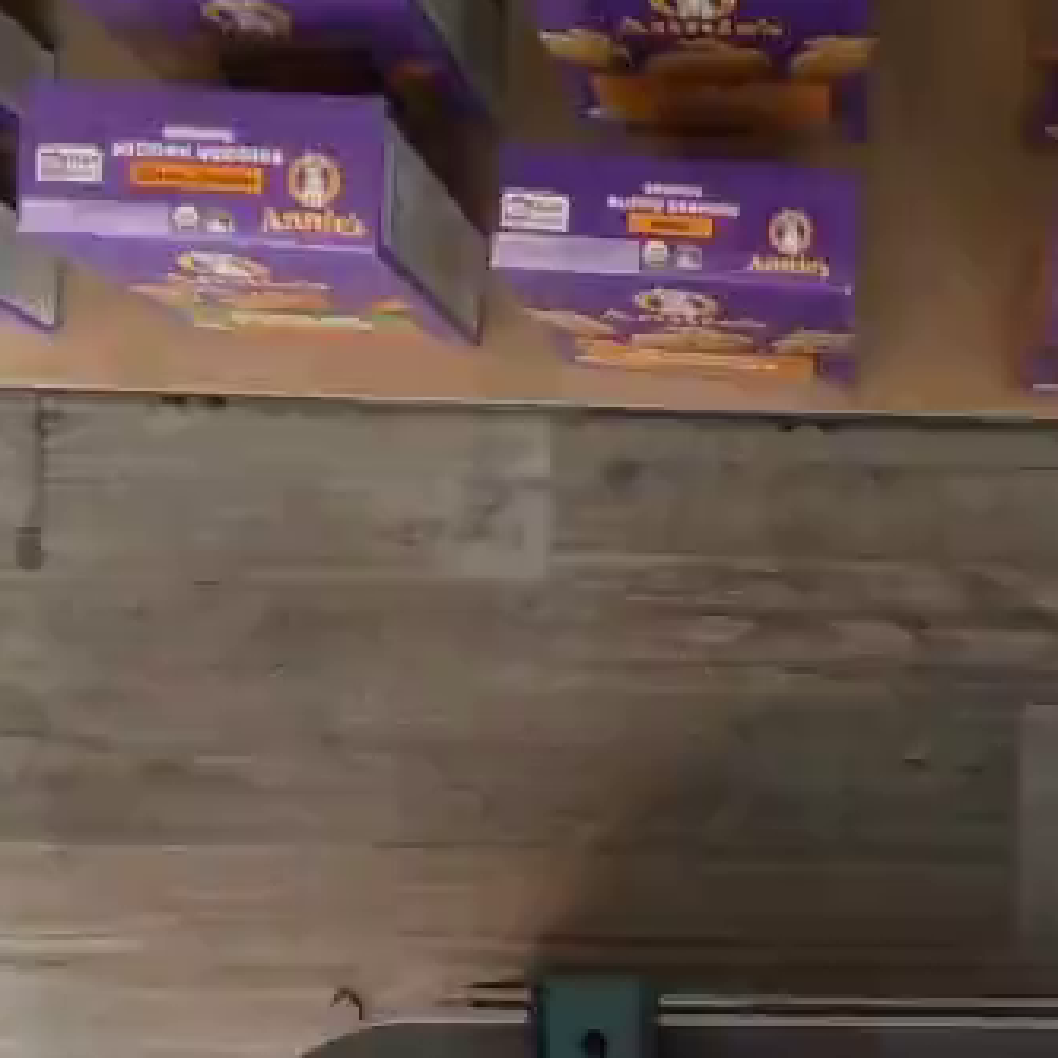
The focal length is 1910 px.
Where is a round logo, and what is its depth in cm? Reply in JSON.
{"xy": [691, 1], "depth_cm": 76.4}
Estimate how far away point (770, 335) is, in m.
0.81
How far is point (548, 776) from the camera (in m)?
1.01
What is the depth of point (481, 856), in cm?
100.7
